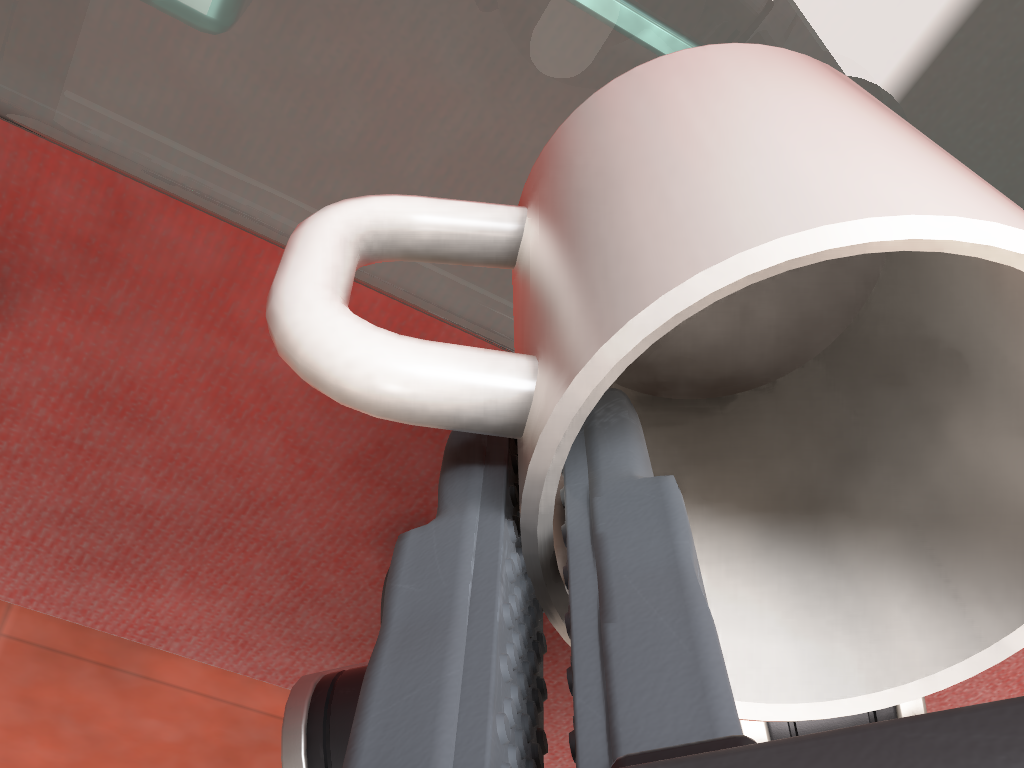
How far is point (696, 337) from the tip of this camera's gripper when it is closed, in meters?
0.057

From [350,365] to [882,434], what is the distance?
0.102 meters

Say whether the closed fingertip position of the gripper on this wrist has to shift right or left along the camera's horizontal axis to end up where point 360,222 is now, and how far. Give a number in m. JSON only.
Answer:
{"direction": "left", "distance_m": 0.030}

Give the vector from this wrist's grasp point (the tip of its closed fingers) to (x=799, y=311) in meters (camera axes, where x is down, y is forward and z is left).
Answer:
(-0.026, 0.041, -0.051)

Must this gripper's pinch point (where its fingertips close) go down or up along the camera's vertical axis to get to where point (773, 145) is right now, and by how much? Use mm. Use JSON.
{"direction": "up", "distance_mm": 41}

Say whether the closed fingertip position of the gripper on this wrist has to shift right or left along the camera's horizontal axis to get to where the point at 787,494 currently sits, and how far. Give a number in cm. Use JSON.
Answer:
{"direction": "right", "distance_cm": 4.4}

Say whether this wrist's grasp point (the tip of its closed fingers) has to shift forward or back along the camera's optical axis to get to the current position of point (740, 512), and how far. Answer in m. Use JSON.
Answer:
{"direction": "forward", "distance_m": 0.022}

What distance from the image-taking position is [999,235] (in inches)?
3.95

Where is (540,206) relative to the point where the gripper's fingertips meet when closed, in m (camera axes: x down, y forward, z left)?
(-0.040, 0.005, 0.002)

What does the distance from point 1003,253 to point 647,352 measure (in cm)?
9.9

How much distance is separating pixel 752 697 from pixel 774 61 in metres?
0.098

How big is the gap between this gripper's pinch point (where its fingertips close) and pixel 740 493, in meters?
0.045

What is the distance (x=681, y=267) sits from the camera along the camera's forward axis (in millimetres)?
105

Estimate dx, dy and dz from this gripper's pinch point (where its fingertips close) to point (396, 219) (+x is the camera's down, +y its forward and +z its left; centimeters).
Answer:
(-3.8, 0.4, 2.5)

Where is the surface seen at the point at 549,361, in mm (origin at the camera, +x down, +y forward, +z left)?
(-3, 120, -5)

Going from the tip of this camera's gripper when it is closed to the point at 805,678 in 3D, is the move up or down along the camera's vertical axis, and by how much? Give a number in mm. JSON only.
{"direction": "down", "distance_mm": 32}

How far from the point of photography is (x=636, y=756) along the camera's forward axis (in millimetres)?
79

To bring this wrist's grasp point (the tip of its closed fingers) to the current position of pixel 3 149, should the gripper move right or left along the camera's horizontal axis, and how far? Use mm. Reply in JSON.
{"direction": "left", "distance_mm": 383}

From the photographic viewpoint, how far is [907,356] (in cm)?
17.5

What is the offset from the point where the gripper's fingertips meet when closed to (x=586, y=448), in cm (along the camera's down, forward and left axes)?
(-0.3, -2.2, -0.4)
